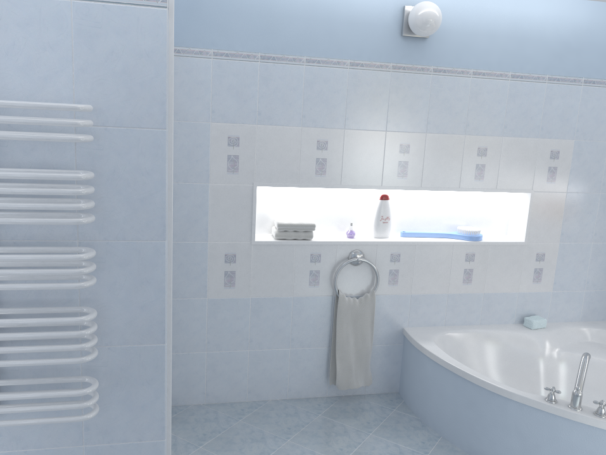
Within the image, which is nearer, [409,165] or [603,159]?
[409,165]

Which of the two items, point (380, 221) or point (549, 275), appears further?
point (549, 275)

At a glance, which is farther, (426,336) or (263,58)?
(426,336)

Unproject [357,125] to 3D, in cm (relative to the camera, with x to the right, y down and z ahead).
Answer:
(31, -59, 324)

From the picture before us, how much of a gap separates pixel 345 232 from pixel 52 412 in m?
2.17

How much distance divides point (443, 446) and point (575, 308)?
4.84 feet

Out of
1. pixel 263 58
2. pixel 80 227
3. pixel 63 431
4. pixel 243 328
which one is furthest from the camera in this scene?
pixel 243 328

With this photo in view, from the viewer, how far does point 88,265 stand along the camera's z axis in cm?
160

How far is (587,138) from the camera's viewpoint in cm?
359

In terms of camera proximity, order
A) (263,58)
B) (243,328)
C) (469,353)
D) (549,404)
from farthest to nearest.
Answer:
(469,353), (243,328), (263,58), (549,404)

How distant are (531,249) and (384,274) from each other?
1.01 m

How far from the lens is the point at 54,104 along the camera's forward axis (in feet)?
4.69

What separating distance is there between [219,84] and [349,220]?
1.16 meters

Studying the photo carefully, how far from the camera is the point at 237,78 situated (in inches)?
120

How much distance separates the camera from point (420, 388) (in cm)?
334

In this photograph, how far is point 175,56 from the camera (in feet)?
9.66

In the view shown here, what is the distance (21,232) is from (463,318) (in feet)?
9.24

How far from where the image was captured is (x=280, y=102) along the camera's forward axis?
3.11 meters

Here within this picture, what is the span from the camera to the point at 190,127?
3.03m

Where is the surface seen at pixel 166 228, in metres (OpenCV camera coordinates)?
(-0.41, 0.00, 1.69)

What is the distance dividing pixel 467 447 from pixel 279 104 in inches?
83.3

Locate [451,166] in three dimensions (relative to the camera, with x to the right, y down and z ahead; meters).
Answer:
(0.90, -0.37, 3.42)

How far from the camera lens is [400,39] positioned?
3192 millimetres
